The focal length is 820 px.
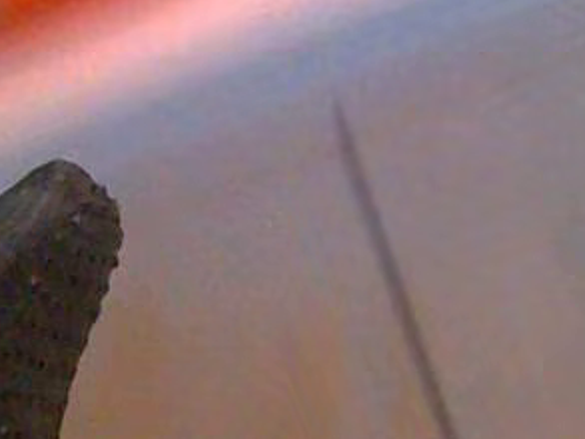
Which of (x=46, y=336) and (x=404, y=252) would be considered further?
(x=404, y=252)

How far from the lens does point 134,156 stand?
26.6 centimetres

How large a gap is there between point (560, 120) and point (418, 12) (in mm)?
75

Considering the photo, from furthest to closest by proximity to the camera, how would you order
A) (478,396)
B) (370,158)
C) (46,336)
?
1. (478,396)
2. (370,158)
3. (46,336)

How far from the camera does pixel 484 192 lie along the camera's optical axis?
1.020ft

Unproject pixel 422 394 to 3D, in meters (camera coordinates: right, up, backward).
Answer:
(0.059, -0.079, -0.373)

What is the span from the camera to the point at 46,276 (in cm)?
8.4

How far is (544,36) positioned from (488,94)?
2.7 cm

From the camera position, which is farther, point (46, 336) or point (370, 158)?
point (370, 158)

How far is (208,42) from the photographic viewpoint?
272 mm

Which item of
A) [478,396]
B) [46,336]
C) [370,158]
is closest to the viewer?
[46,336]

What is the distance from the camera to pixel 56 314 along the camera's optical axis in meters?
0.086

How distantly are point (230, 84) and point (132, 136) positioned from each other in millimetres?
36

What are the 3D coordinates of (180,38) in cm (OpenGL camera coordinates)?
(-4.0, 6.4, -28.3)

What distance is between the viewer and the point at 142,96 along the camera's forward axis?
25.8cm

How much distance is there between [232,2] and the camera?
296 millimetres

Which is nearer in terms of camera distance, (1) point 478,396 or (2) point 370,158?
(2) point 370,158

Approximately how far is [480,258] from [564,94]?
0.079 m

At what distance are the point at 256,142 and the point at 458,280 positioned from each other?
11.6 centimetres

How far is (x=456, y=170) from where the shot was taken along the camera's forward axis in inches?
11.87

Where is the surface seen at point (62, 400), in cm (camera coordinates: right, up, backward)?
(-2.4, -1.9, -8.7)

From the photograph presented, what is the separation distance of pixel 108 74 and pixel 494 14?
0.434 feet

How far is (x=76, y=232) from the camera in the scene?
0.092m
